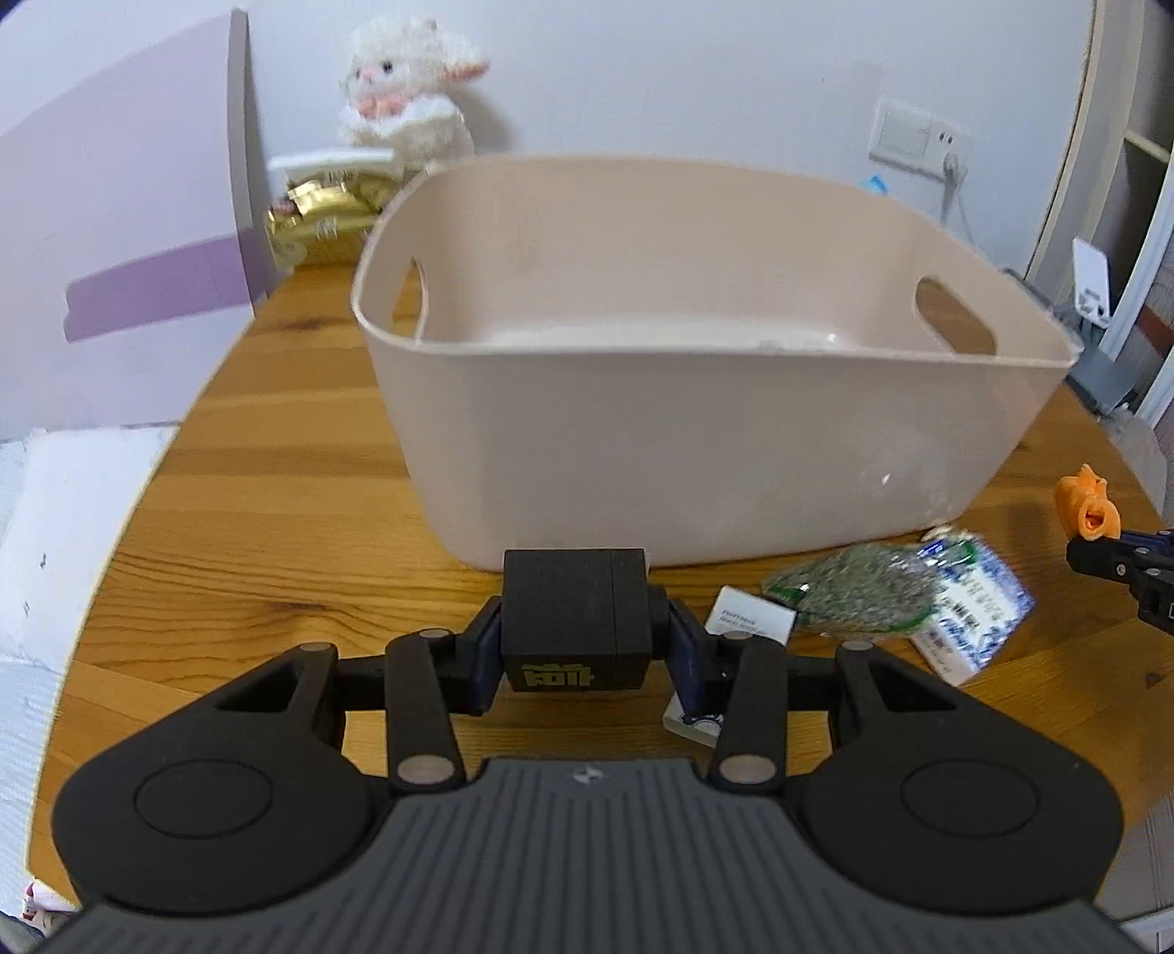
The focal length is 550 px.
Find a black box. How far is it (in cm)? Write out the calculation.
Location: (577, 616)
Opposite edges: (500, 622), (668, 620)
Size in the image = sqrt((668 - 500)**2 + (622 - 620)**2) = 168 px
Actual size ~ 4.1 cm
Distance = focal length * actual size / size in the image = 550 * 4.1 / 168 = 13.4 cm
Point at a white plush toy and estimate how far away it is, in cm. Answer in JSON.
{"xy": [412, 88], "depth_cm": 41.3}
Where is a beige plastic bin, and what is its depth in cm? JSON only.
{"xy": [660, 410], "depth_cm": 14.8}
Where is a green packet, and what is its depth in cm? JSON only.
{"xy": [843, 595], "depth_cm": 18.6}
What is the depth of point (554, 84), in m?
0.51
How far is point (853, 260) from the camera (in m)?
0.31
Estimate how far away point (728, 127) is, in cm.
55.1
